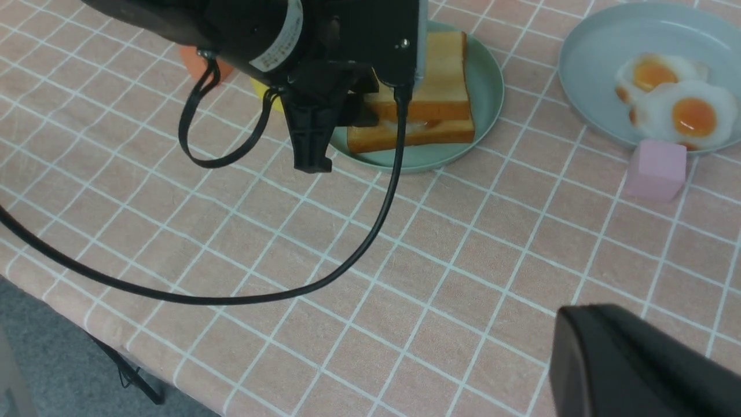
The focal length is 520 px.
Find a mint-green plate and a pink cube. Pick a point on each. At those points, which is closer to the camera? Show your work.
Mint-green plate: pixel (425, 157), depth ≈ 47.5 cm
Pink cube: pixel (657, 169), depth ≈ 41.2 cm
Comparison: 41.2 < 47.5
Answer: pink cube
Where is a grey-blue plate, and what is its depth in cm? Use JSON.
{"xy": [631, 29], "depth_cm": 53.1}
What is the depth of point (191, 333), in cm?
41.3
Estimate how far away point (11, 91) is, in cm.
56.5
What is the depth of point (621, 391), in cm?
8.5
